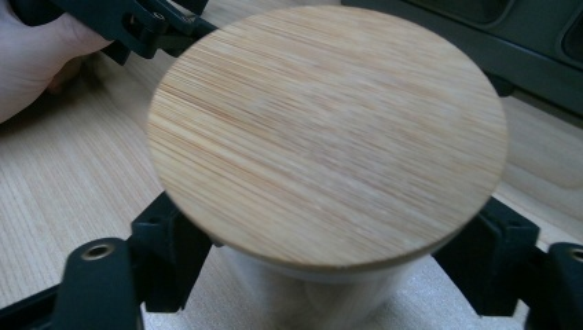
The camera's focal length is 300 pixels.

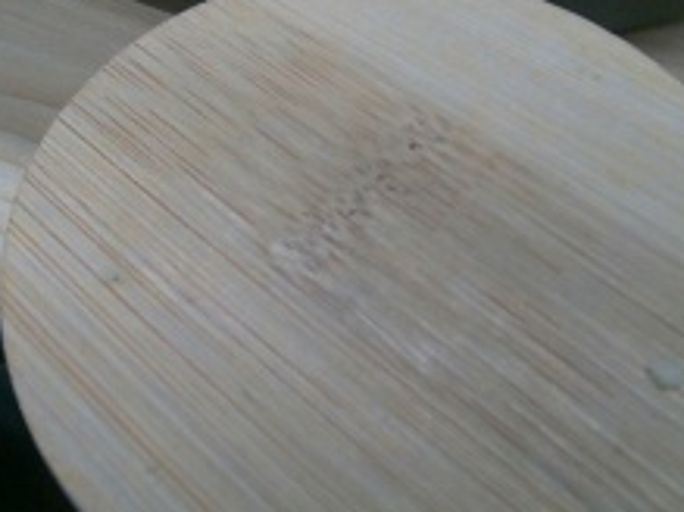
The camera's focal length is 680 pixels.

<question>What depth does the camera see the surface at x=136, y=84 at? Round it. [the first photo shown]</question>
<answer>8 inches or so.</answer>
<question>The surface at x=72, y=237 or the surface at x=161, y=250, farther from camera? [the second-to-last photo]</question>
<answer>Probably the surface at x=72, y=237.</answer>
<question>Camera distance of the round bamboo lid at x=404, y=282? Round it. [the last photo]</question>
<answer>Looks like 3 inches.</answer>
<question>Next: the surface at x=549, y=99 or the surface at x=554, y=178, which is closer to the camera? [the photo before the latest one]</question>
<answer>Closer: the surface at x=554, y=178</answer>
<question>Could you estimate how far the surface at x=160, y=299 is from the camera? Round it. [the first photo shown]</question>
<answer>3 inches from the camera.</answer>
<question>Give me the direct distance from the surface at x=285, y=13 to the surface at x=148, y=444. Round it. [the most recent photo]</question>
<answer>2 inches</answer>
